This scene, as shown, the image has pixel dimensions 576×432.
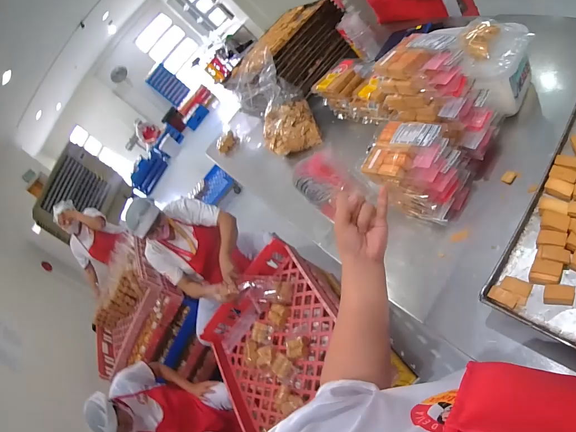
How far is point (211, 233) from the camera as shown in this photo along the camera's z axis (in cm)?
161.9

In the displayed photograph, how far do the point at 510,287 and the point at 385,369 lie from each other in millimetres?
197

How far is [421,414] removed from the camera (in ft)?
0.729

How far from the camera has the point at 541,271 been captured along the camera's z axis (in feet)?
1.035

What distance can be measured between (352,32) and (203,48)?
5.994 metres

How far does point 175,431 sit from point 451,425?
1.503 m

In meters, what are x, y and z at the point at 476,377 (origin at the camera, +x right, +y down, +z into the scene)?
(0.158, 0.145, 0.244)

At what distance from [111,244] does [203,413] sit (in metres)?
1.372

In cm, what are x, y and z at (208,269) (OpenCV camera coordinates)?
(-39.8, 24.7, 162.9)

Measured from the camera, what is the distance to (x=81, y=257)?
7.767 ft

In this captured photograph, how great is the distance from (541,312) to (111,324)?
2.270 meters

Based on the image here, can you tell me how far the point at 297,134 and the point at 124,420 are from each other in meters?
1.231

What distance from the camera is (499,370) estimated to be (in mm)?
248

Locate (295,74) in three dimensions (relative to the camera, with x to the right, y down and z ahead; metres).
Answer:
(0.002, -0.468, 1.087)

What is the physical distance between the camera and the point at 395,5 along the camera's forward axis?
3.222ft

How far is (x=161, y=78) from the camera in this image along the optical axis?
6667 mm

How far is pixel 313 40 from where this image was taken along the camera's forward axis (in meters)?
1.064

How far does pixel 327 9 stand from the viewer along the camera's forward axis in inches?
40.84
